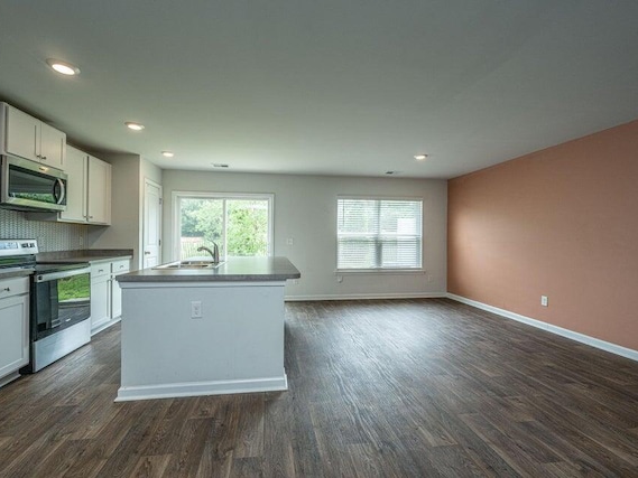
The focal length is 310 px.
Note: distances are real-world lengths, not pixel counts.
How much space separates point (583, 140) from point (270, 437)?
4.45 metres

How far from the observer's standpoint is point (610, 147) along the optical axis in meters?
3.38

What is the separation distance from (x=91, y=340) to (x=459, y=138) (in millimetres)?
4799

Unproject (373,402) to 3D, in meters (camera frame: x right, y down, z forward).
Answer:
(0.39, 1.19, 2.24)

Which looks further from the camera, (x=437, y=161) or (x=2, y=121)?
(x=437, y=161)

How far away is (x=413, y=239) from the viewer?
6124mm

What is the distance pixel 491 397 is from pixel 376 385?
0.84 meters

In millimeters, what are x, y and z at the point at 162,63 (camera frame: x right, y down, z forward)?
(-1071, -1196, 2028)

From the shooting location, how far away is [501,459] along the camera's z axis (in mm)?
1703

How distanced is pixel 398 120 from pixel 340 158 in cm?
151

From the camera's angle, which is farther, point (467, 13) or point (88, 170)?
point (88, 170)

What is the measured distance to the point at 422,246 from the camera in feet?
20.1

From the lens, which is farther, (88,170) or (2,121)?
(88,170)

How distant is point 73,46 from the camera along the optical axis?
1.82 m

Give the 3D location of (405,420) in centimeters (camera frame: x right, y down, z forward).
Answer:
(56, 119, 203)

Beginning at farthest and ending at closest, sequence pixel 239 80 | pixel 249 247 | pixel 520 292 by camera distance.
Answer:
pixel 249 247, pixel 520 292, pixel 239 80

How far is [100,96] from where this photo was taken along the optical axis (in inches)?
98.2

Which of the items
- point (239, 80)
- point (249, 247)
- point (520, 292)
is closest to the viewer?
point (239, 80)

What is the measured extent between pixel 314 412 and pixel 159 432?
98cm

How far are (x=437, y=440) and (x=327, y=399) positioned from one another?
76 centimetres

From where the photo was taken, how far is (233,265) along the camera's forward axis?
9.25ft

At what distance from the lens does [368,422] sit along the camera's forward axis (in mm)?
1995

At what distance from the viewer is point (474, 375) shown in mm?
2716
